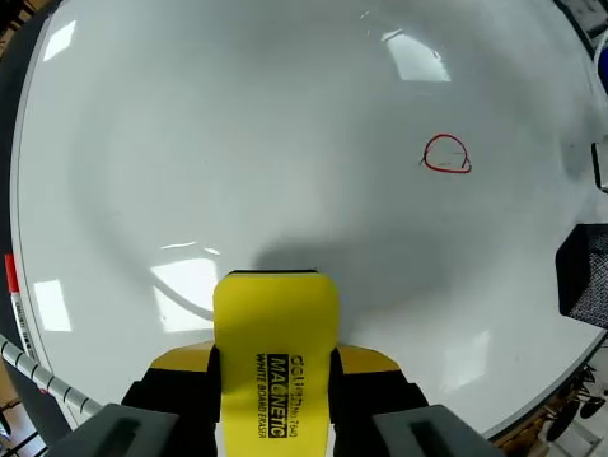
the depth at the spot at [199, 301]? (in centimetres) about 14.6 cm
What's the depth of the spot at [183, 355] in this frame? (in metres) about 0.079 m
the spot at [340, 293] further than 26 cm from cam no
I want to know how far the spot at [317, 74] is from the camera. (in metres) about 0.152 m
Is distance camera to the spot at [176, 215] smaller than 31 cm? yes
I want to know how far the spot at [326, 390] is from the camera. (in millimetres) about 89 mm
